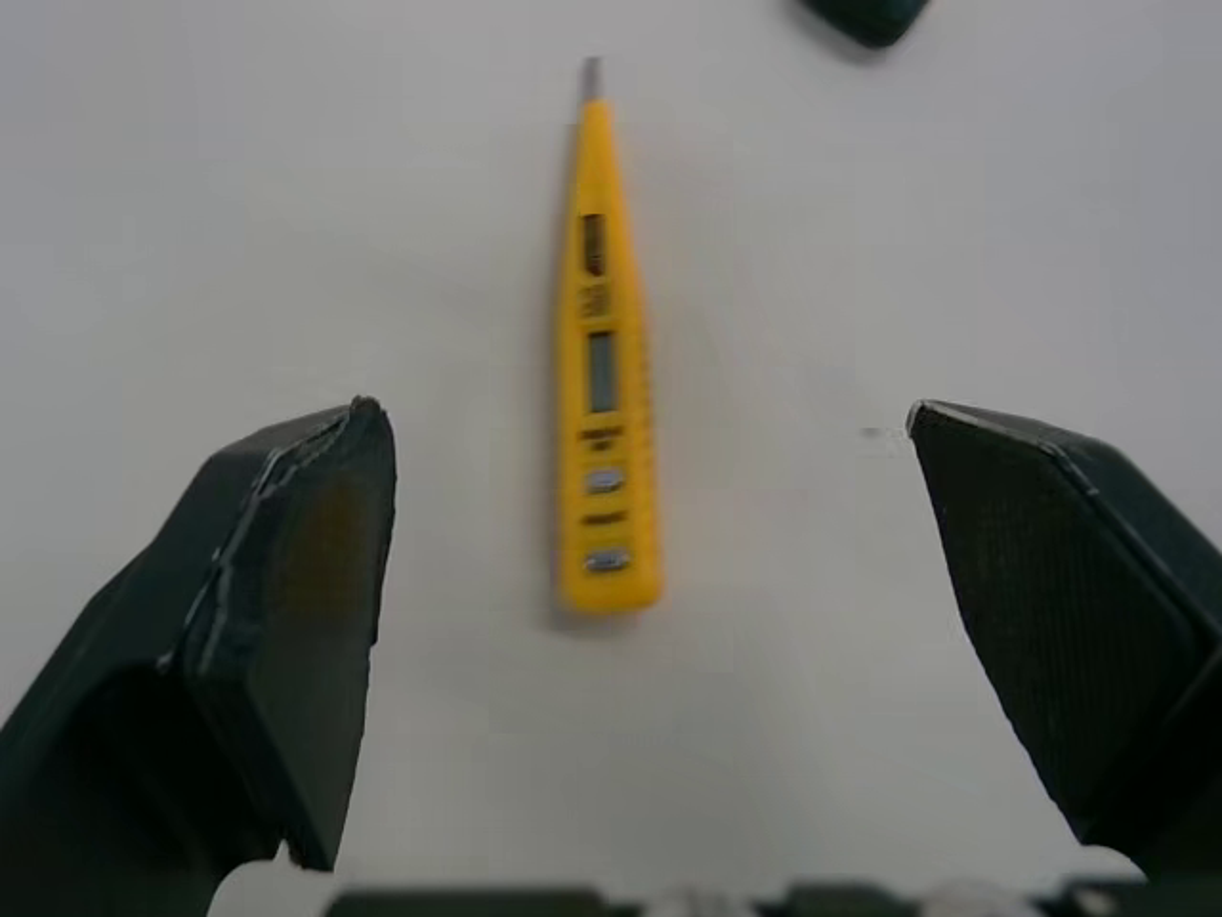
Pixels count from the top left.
Give me the range from the camera to the tester pen. Reply in plain English.
The tester pen sits about 141 millimeters away.
How wide must the gripper open to fit around the tester pen? Reply in plain English.
I'd say 17 millimeters.
